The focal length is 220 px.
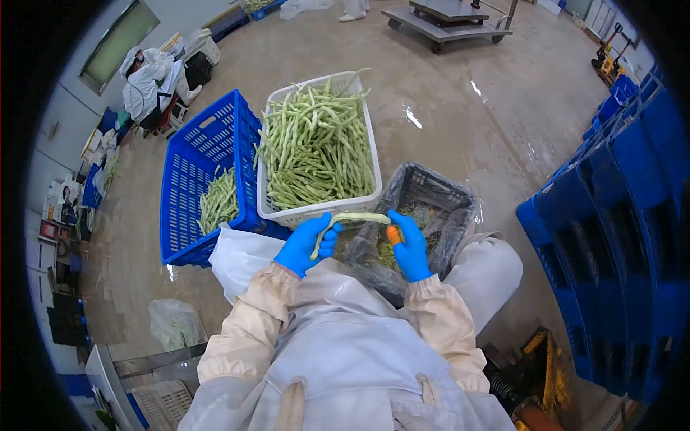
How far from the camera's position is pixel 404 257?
0.41 m

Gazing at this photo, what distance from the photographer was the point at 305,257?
38.1cm

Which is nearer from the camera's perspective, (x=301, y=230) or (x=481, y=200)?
(x=301, y=230)

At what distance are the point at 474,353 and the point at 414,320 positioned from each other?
0.14 metres

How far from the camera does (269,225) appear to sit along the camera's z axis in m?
0.70

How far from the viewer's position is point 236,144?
592 mm

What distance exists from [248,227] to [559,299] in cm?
119.5

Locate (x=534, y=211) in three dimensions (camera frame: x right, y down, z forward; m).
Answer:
(0.632, -0.067, 0.625)

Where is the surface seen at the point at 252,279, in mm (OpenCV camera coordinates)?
(-184, 84, 334)

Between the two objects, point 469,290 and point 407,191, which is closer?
point 469,290

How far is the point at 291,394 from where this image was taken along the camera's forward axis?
17.0cm

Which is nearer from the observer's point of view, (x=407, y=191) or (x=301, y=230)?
(x=301, y=230)

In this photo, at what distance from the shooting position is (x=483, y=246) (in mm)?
428

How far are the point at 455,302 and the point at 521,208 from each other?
596 millimetres

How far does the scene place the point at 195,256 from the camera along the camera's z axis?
62.2 cm

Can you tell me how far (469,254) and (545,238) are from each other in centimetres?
47.3

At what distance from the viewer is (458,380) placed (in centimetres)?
26.2

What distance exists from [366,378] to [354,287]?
33.8cm

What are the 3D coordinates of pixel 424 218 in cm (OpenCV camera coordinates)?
(23.6, -4.5, 81.5)

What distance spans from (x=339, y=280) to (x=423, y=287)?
23.2 cm

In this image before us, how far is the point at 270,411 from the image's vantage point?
14.8cm
